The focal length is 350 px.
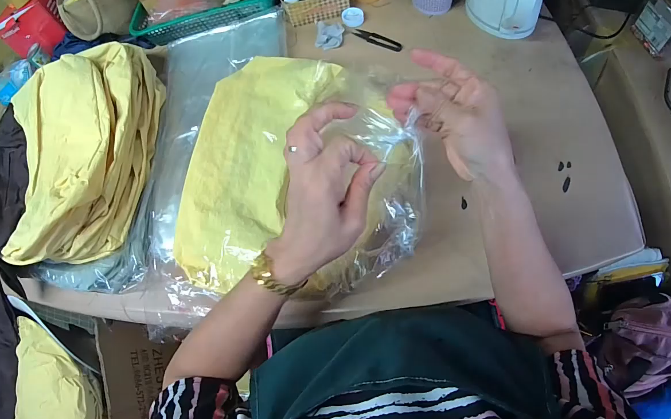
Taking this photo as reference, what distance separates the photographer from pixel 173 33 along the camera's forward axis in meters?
0.61

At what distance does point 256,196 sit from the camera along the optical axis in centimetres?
48.9

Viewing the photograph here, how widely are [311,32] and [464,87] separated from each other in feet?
1.39

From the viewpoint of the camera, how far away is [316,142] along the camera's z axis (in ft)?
0.93

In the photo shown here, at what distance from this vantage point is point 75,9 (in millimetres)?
521

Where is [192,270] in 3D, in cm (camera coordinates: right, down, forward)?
(-19.2, 8.6, 44.5)

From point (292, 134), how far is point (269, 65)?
30.8cm

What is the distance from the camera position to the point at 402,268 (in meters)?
0.45

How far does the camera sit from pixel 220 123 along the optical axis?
20.53 inches

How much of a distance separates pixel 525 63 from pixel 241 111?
500 mm

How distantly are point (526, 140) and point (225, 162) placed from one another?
0.46 meters

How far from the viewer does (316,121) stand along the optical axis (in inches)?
10.88

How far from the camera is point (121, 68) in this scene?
1.557 feet

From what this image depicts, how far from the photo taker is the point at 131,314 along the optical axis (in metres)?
0.49

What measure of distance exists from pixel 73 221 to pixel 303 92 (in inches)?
15.56

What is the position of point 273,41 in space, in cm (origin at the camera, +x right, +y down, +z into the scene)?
(-11.3, -30.2, 58.1)

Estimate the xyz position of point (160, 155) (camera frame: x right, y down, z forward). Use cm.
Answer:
(-29.2, -8.3, 53.3)
